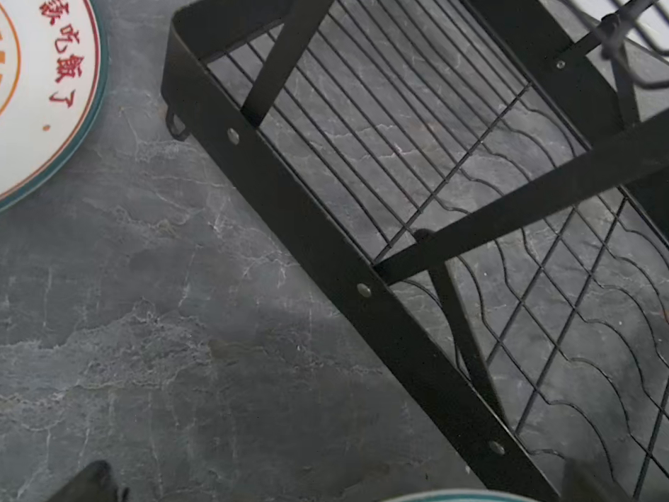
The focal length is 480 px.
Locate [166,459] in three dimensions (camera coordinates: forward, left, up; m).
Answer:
(0.230, 0.078, -0.090)

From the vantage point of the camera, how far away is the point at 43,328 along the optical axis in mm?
225

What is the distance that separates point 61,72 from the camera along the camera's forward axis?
24.9 cm

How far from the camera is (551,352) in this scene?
0.321 metres

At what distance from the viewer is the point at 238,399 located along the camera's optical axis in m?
0.251

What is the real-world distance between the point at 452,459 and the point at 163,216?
212 millimetres

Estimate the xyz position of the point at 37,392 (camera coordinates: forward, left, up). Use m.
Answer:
(0.217, 0.131, -0.057)

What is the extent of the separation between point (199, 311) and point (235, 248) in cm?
3.8

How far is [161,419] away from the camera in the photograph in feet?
0.769

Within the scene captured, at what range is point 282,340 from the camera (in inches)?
10.58

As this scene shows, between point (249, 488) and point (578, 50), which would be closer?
point (249, 488)

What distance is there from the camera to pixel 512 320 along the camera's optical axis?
308 millimetres

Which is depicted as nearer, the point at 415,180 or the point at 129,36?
the point at 129,36

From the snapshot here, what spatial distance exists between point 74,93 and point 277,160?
118 mm

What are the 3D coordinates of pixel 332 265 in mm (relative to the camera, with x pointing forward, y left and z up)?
(238, 1, -6)

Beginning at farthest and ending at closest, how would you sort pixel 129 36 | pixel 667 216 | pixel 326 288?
pixel 667 216 > pixel 129 36 > pixel 326 288

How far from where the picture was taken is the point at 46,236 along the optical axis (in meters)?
0.236

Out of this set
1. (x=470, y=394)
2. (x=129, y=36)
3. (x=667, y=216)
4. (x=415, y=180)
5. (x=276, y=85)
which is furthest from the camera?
(x=667, y=216)

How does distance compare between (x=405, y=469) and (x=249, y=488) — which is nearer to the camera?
(x=249, y=488)

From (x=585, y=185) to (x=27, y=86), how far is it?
0.266m

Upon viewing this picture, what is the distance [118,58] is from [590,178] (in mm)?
264

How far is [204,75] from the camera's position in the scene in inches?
8.56
